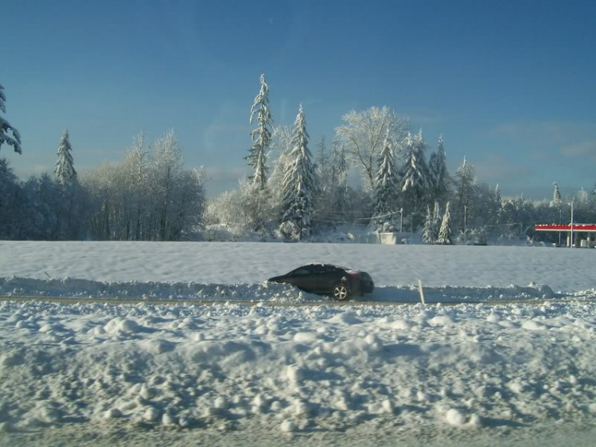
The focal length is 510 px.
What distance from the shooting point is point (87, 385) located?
18.9ft

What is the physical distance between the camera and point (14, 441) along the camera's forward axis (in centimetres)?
486

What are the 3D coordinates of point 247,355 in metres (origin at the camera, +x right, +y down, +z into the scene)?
(-0.62, 1.63, 6.27)

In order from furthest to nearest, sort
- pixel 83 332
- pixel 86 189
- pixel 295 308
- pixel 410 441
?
pixel 86 189
pixel 295 308
pixel 83 332
pixel 410 441

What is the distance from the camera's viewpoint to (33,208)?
53604 mm

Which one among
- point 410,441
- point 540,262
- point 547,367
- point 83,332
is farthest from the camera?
point 540,262

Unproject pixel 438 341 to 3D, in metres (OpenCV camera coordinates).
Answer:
(1.88, 1.59, 6.81)

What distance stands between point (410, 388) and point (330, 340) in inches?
58.5

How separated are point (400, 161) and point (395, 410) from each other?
69241 millimetres

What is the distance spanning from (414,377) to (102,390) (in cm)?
358

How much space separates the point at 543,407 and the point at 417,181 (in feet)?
214

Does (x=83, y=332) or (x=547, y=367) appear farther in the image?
(x=83, y=332)

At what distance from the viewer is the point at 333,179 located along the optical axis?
78.3m

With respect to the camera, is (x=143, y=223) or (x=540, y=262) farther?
(x=143, y=223)

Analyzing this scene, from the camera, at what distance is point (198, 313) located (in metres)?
10.6

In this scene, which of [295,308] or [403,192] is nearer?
[295,308]

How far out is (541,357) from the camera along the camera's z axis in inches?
252

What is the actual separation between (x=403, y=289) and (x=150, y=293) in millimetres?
10409

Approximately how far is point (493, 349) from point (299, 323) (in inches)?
126

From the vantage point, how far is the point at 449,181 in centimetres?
7758

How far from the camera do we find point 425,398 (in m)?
5.56

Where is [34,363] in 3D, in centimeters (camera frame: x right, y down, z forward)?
(-315, 168, 606)

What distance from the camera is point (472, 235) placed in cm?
7902
